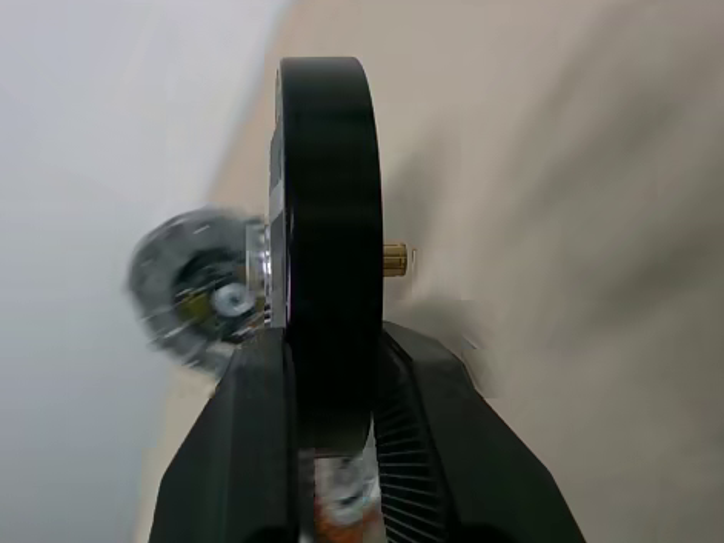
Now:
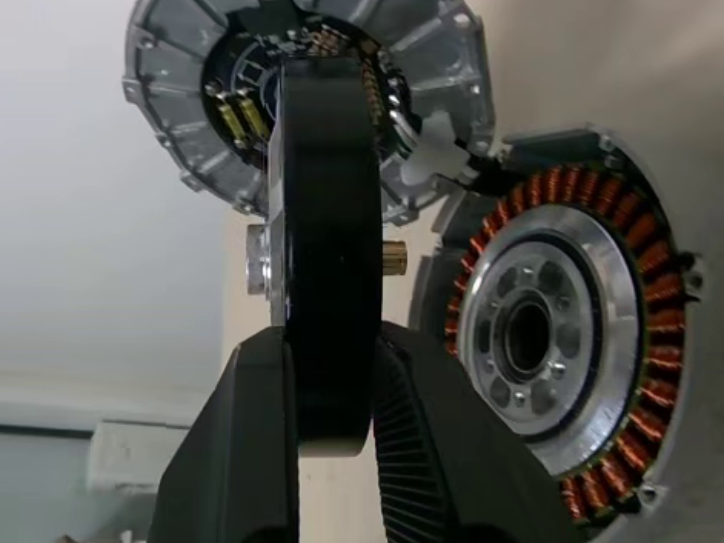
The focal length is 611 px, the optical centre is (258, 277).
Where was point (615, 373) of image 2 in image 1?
hidden
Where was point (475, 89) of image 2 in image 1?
hidden
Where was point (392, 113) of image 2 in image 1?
hidden
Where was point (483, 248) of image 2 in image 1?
hidden
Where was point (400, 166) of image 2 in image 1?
hidden
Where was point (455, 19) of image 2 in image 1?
hidden
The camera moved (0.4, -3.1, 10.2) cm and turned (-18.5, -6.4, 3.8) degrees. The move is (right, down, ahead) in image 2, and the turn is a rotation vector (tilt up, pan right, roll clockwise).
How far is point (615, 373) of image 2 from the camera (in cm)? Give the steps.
Match in image 1: hidden, so can't triangulate
Depth ≈ 11.1 cm
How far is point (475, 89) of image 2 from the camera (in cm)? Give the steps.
Match in image 1: hidden, so can't triangulate
Depth ≈ 13.7 cm
